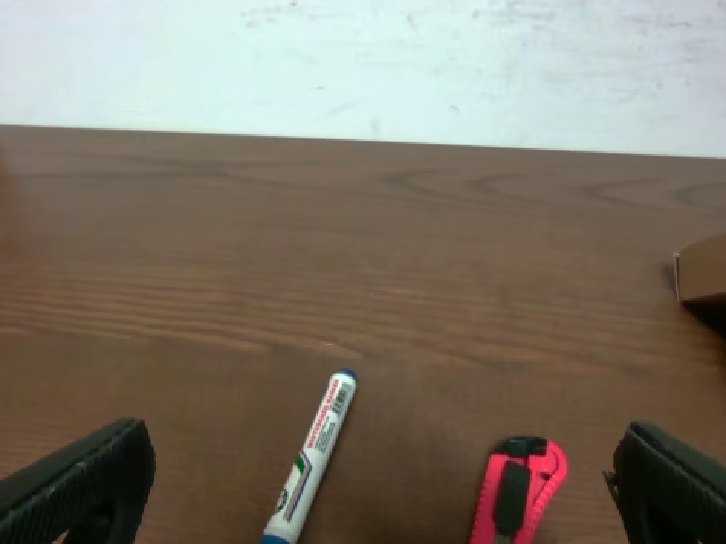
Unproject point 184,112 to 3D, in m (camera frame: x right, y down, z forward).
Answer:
(-0.215, -0.192, 0.601)

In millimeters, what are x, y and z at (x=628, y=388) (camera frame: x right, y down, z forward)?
(160, 70, 292)

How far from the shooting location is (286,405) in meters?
0.286

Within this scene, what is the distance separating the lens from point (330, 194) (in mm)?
488

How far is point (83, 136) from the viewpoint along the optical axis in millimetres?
613

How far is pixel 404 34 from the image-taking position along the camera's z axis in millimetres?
514

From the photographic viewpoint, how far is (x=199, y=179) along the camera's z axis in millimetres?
517

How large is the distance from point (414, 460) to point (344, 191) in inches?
11.78

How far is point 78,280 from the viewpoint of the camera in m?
0.382

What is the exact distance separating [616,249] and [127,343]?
0.381m

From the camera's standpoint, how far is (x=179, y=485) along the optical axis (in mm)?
248

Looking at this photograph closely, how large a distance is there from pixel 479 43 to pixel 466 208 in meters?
0.185

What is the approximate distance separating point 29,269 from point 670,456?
17.48 inches

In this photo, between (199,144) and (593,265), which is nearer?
(593,265)

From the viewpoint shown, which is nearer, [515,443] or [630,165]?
[515,443]

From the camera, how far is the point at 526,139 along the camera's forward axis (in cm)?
56.3

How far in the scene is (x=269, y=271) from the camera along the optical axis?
0.389 metres

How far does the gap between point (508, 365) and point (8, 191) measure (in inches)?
19.82

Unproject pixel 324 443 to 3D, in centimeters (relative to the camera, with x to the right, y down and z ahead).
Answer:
(-1.9, 8.6, 24.9)

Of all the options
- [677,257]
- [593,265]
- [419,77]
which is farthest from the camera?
[419,77]

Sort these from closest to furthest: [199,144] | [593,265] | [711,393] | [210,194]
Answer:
1. [711,393]
2. [593,265]
3. [210,194]
4. [199,144]

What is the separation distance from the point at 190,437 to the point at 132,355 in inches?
3.23

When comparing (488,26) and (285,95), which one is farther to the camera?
(285,95)
